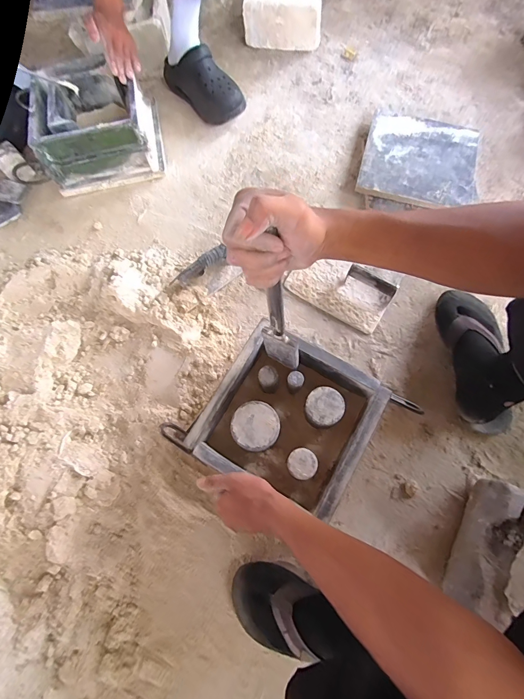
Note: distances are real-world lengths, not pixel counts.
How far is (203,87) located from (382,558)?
93.0 centimetres

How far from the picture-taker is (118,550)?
1.871 ft

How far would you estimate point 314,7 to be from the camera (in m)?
0.84

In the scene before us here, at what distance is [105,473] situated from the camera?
605mm

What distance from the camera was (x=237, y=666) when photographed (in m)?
0.54

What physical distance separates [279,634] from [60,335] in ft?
2.05

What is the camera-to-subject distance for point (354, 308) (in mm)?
700

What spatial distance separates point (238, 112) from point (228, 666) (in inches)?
42.06

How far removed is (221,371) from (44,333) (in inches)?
13.11

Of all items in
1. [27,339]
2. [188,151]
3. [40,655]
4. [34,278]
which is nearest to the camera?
[40,655]

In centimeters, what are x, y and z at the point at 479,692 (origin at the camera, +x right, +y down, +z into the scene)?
(13.4, 21.2, 21.2)

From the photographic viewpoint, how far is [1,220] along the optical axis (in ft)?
2.58

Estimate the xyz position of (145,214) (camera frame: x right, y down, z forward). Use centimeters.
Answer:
(-26.2, -30.3, 77.4)

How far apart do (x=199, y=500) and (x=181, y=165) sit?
28.63 inches

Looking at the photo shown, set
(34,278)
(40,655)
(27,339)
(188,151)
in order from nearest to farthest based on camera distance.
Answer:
(40,655) → (27,339) → (34,278) → (188,151)

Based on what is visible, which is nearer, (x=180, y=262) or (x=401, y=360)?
(x=401, y=360)

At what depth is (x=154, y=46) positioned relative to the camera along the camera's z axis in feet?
2.79

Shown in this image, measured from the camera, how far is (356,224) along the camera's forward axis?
0.31 meters

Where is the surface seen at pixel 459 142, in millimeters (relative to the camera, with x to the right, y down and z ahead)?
(453, -474, 786)

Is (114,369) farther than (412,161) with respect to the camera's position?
No

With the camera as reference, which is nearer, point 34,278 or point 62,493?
point 62,493

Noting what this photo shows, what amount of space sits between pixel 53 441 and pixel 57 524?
13.6 centimetres

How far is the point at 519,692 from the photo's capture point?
20.4cm
